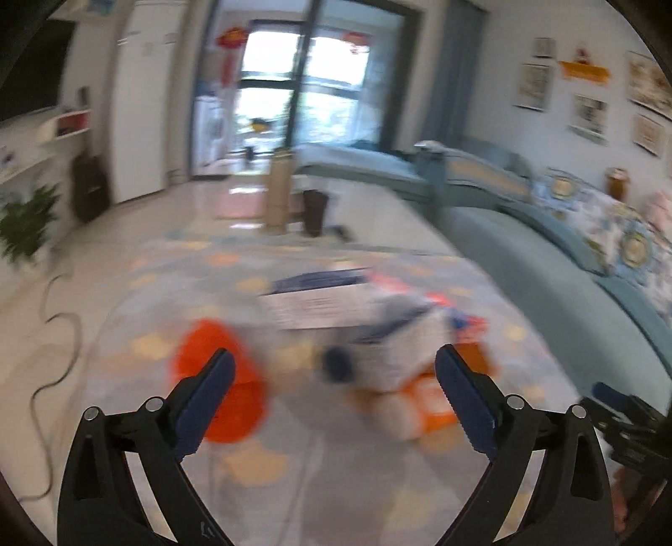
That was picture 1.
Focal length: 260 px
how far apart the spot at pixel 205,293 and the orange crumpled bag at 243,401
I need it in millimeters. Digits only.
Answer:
208
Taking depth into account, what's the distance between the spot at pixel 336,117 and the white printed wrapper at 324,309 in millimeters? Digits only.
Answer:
3610
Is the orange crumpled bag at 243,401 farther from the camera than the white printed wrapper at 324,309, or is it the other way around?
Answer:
white printed wrapper
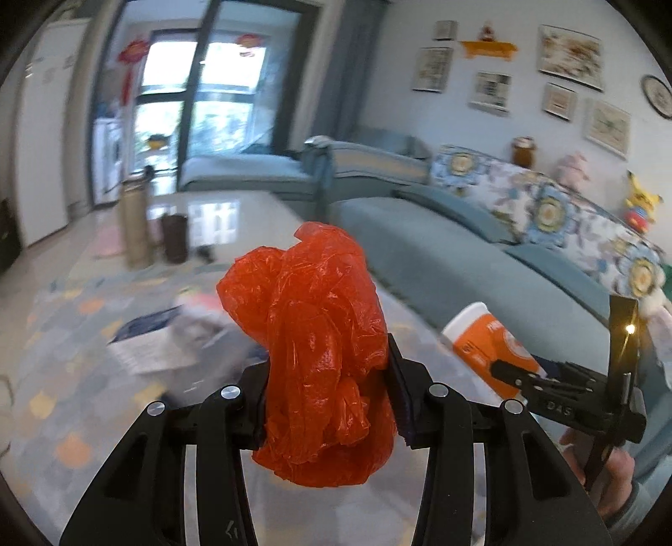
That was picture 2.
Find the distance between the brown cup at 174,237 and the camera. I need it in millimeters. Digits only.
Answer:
453
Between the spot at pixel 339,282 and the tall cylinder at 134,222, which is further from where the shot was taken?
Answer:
tall cylinder at 134,222
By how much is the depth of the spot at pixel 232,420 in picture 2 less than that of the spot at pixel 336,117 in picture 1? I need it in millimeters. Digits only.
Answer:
3022
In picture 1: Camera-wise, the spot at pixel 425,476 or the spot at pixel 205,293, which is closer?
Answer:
spot at pixel 425,476
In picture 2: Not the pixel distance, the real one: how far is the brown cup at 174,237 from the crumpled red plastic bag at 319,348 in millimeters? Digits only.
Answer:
510
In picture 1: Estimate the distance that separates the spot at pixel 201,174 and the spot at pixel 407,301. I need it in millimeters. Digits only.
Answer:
2627
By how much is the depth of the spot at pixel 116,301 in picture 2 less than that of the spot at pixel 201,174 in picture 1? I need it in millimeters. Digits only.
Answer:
1898
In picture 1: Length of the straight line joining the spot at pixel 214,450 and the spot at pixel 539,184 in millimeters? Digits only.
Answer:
1750
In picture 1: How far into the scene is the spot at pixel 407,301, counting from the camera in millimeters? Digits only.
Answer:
353
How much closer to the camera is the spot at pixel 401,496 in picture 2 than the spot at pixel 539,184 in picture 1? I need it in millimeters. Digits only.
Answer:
908
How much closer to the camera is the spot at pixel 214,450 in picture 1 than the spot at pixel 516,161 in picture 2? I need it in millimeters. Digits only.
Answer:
920
